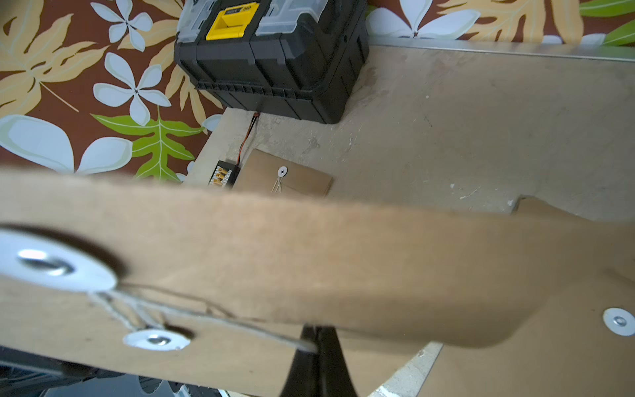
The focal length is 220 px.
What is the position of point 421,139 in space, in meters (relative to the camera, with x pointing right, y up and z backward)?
(0.181, 0.093, -0.383)

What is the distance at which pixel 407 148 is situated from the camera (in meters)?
0.39

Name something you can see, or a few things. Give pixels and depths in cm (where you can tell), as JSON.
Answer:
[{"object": "discs", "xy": [155, 339], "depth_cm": 9.5}, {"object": "string", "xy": [229, 322]}]

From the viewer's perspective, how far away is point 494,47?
38.5 centimetres

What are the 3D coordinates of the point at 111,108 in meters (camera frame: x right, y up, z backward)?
(-0.470, 0.191, -0.509)

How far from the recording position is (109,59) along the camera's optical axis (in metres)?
0.48

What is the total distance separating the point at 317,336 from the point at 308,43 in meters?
0.36

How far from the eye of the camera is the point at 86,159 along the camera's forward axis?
506 mm

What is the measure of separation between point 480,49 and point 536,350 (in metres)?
0.43

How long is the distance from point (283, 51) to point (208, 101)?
1.445 ft

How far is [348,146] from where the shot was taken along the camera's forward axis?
441 mm

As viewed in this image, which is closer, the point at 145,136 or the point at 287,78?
the point at 287,78

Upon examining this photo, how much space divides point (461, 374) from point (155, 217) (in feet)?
1.20

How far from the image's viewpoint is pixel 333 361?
0.07 m

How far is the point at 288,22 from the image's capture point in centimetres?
33.3

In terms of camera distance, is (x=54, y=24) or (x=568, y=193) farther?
(x=54, y=24)

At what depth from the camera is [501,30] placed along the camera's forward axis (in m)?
0.38

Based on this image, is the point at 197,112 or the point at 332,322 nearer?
the point at 332,322
